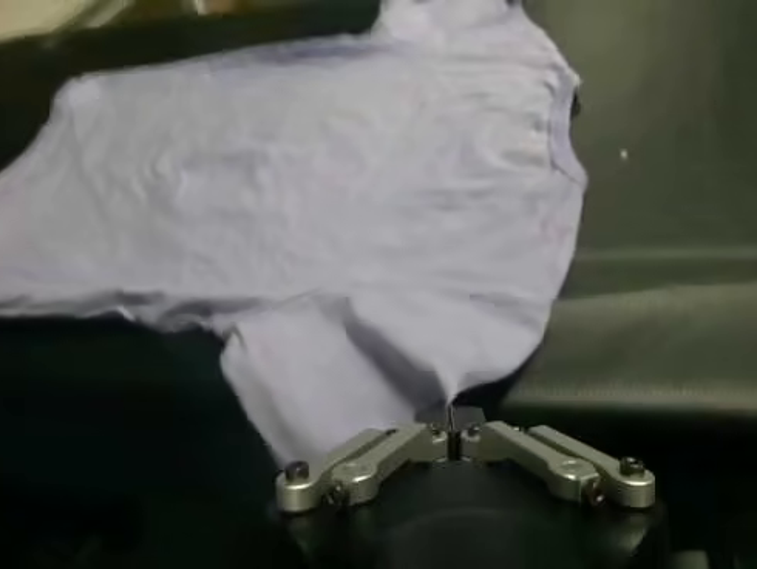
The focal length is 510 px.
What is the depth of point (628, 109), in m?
0.427
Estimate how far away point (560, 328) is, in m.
0.298
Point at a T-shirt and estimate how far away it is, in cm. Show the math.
Position in the image: (329, 201)
Endpoints: (3, 316), (583, 171)
Span in the image = √((583 − 3)² + (316 − 171)²) = 598 px
Real span ≈ 44.4 cm
Depth = focal length × real span / span in the image = 510 × 44.4 / 598 = 37.9 cm
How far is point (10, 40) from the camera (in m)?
0.826
